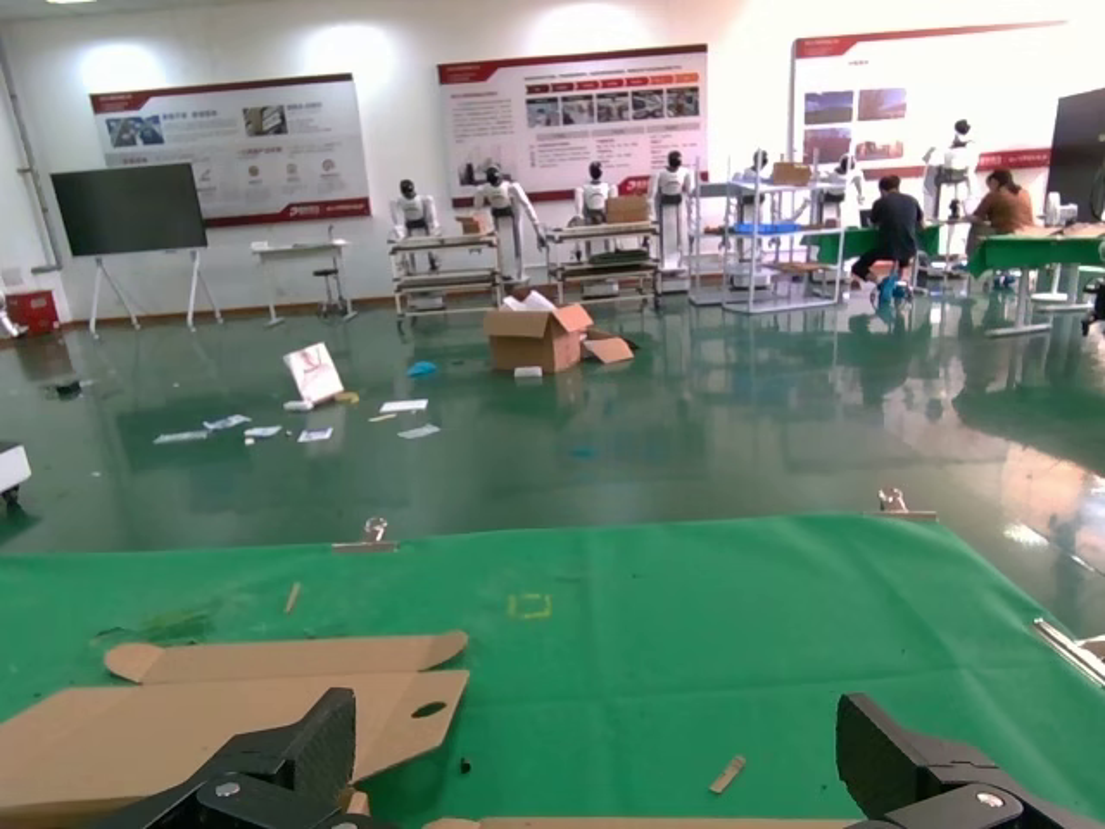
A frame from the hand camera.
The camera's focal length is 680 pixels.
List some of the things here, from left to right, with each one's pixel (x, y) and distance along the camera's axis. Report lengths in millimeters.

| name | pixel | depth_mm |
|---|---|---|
| white desk | [14, 467] | 2741 |
| red box | [37, 311] | 6512 |
| open cardboard box | [75, 757] | 429 |
| brown cardboard box flap | [138, 662] | 572 |
| black display screen | [152, 208] | 6424 |
| white wall poster | [280, 151] | 6639 |
| white paper bag | [313, 368] | 3987 |
| white desk | [332, 249] | 7065 |
| white humanoid robot | [415, 215] | 6965 |
| brown cardboard box flap | [503, 322] | 4382 |
| white humanoid robot | [506, 201] | 6994 |
| brown cardboard box flap | [574, 318] | 4395 |
| white humanoid robot | [591, 199] | 6966 |
| brown cardboard box flap | [613, 349] | 4776 |
| white humanoid robot | [670, 190] | 6950 |
| white humanoid robot | [845, 175] | 6530 |
| white humanoid robot | [950, 173] | 6548 |

